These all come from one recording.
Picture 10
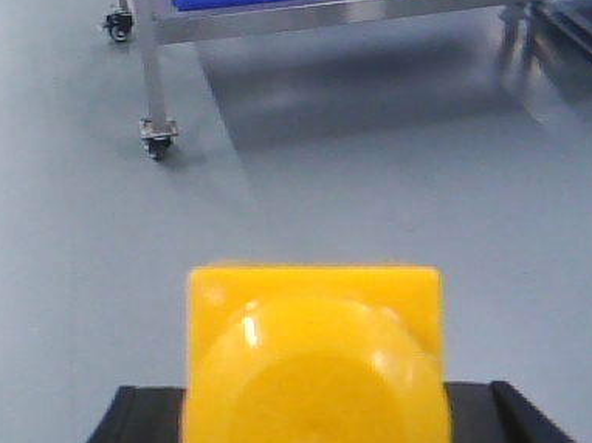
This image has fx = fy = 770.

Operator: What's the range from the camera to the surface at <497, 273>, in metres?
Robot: 1.69m
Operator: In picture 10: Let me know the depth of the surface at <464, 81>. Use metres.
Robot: 2.37m
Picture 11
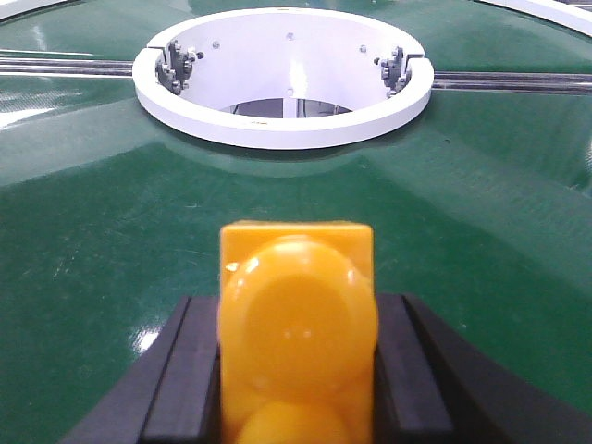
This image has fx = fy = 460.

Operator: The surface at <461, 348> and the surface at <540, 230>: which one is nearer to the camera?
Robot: the surface at <461, 348>
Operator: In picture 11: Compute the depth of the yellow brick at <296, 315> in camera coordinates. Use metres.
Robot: 0.08m
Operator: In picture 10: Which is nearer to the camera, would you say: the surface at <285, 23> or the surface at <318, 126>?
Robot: the surface at <285, 23>
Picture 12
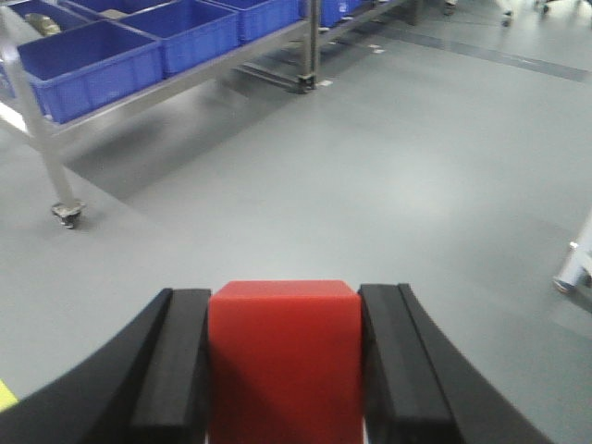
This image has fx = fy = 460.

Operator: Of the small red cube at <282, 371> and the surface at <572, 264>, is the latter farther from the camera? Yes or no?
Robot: yes
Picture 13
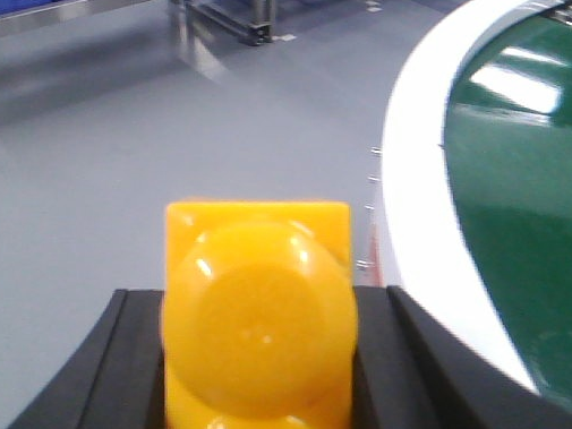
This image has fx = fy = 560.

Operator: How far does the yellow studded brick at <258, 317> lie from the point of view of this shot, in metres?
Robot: 0.08m
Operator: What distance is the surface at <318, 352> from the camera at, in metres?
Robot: 0.09m
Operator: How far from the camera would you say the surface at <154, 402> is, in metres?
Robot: 0.09m
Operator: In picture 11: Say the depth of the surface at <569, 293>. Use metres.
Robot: 0.49m
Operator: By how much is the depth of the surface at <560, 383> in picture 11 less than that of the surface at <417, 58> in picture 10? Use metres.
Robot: 2.08m
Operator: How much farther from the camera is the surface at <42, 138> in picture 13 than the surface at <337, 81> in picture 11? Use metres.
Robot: 0.78m
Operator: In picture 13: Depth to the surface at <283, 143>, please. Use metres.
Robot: 2.04m
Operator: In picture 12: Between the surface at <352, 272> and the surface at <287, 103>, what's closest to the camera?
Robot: the surface at <352, 272>
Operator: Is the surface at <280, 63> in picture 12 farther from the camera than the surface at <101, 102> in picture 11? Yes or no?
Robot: yes
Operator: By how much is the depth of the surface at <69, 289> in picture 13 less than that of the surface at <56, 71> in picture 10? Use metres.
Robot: 0.92m
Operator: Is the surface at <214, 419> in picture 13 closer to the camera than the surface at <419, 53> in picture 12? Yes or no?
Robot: yes
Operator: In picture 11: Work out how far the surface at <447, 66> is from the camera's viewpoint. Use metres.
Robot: 0.99m
